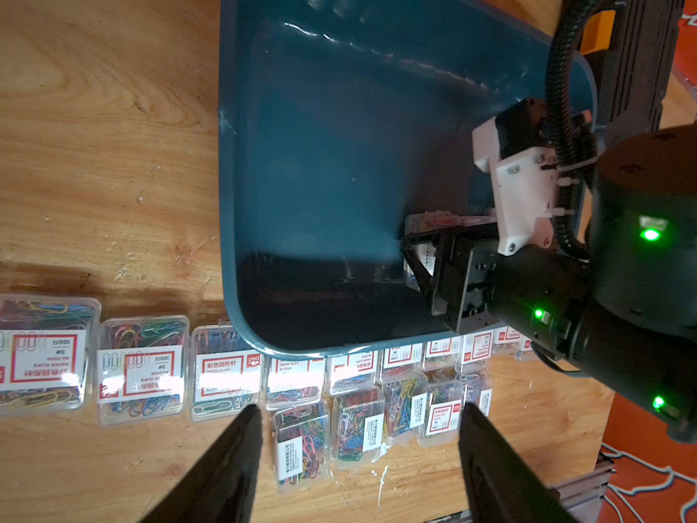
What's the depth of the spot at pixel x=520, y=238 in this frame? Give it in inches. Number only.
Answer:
7.6
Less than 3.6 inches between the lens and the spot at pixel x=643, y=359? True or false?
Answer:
False
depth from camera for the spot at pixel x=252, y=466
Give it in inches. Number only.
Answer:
3.5
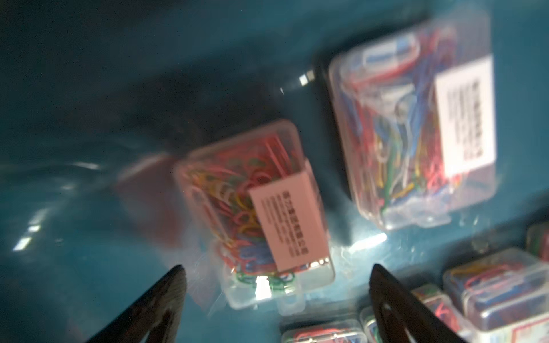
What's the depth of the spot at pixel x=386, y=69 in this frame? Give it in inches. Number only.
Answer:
2.8
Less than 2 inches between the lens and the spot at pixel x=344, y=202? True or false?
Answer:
False
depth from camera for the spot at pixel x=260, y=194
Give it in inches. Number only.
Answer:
2.9
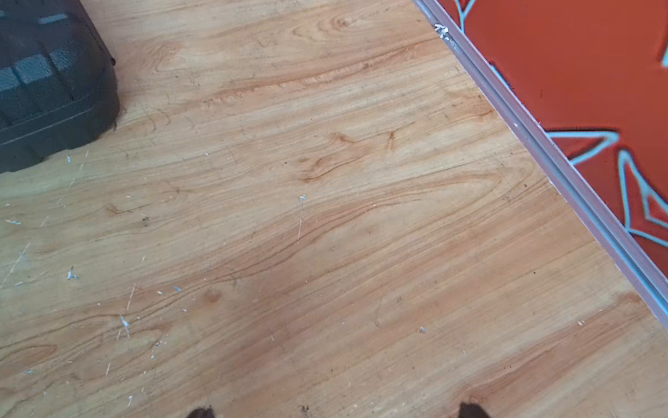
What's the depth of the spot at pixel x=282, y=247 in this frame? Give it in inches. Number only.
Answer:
9.7
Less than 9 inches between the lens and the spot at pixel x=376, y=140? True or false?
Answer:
False
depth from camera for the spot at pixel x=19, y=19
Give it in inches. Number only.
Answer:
8.5
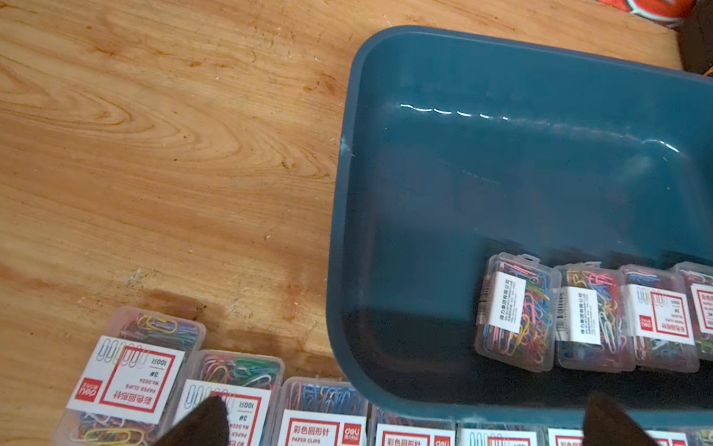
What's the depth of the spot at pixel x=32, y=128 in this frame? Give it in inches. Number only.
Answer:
11.7
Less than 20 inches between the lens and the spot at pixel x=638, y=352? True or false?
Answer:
True
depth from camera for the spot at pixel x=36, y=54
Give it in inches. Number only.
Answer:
12.6
